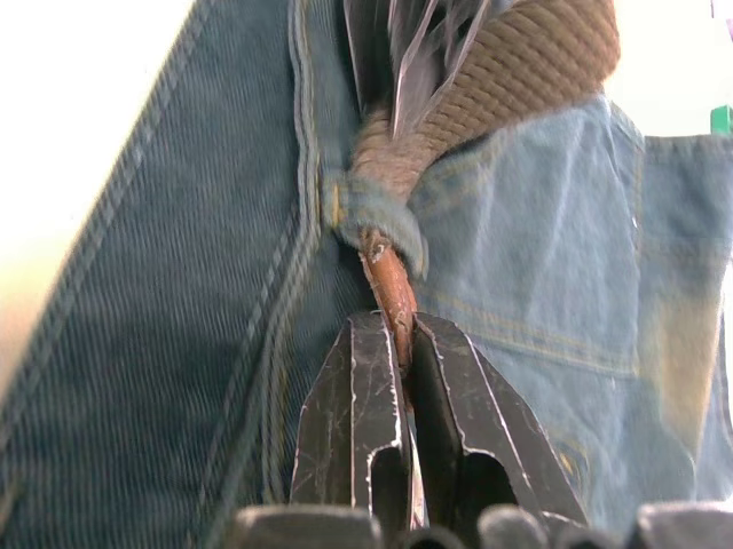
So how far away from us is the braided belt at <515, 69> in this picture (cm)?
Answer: 10.8 centimeters
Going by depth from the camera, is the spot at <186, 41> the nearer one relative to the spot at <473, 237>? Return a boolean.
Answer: true
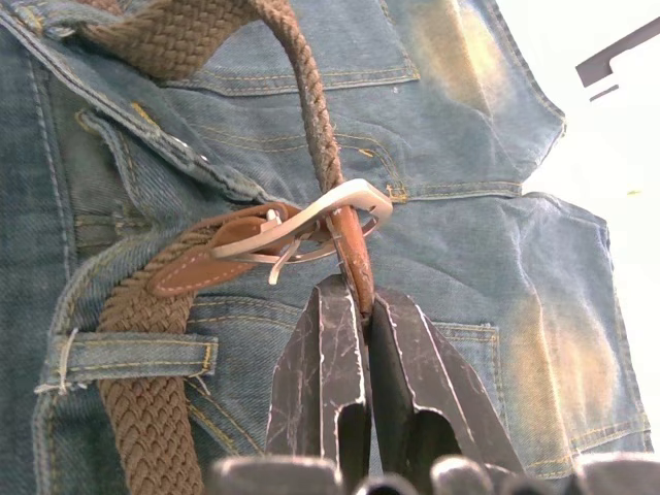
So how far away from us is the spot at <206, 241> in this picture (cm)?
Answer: 12.7 centimeters
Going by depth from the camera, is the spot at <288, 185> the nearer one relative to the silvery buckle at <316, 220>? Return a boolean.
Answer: false
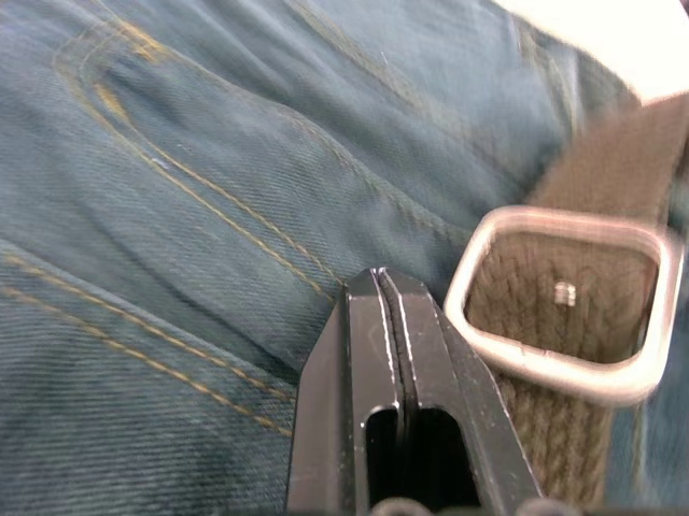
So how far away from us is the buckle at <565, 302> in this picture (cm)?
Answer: 9.0 centimeters
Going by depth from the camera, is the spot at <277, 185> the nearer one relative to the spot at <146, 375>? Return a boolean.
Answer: false
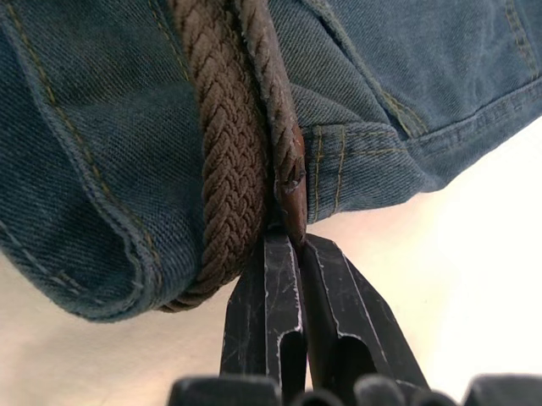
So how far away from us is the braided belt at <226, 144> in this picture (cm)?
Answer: 7.5 centimeters
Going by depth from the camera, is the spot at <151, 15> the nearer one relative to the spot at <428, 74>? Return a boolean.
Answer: true
